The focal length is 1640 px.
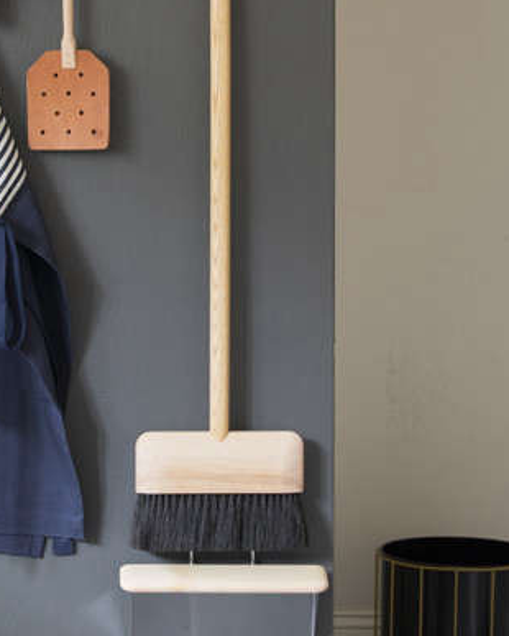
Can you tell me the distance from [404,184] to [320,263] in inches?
32.7

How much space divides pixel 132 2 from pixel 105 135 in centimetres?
19

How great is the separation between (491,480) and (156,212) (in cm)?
114

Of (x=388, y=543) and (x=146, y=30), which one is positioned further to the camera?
(x=388, y=543)

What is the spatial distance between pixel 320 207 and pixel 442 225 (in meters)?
0.85

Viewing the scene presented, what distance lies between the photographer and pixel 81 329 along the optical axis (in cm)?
237

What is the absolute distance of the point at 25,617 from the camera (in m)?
2.40

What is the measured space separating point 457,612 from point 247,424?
27.8 inches

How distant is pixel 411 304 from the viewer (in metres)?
3.18

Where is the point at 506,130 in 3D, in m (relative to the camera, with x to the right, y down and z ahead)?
(0.49, -0.36, 3.14)

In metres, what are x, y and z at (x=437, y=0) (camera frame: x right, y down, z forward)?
(0.35, -0.61, 3.12)

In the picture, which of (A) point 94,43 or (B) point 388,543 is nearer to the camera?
(A) point 94,43

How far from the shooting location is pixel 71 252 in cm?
236

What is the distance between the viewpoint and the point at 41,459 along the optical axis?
237 centimetres

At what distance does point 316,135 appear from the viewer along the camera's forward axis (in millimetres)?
2353

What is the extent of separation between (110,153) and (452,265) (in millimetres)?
1013

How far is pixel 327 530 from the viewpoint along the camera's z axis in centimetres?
240

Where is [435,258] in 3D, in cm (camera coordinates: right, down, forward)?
(35, -11, 317)

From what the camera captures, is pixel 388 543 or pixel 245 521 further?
pixel 388 543

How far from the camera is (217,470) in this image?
7.69 ft

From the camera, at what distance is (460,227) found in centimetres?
316
